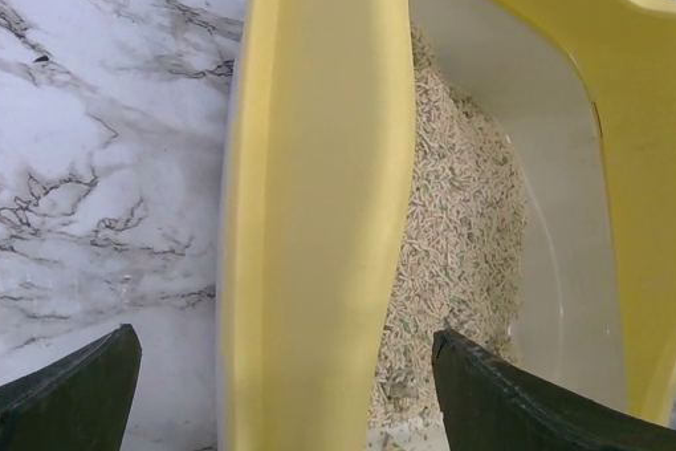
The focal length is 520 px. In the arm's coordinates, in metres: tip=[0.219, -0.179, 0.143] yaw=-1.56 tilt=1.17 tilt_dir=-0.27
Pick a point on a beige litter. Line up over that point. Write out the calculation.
Beige litter: at (463, 240)
Going straight down, the gripper lands at: (151, 363)
Offset right in the picture: about 0.204 m
Offset up in the picture: about 0.087 m
Picture right, in the arm's axes = (cos(yaw), sin(yaw)) = (cos(-1.56), sin(-1.56)) = (0.011, -1.000)
Picture up, in the arm's axes = (-sin(yaw), cos(yaw)) = (1.000, 0.011)
Move = offset right * picture right + offset up * picture up = 0.204 * (0.011, -1.000) + 0.087 * (1.000, 0.011) = (0.089, -0.203) m
Target = tip + move = (0.219, -0.179) + (0.089, -0.203) = (0.308, -0.382) m
Length of the move = sqrt(0.089^2 + (-0.203)^2) = 0.222 m
Lined up before the move (within 0.02 m)? 0.222 >= 0.02, so no
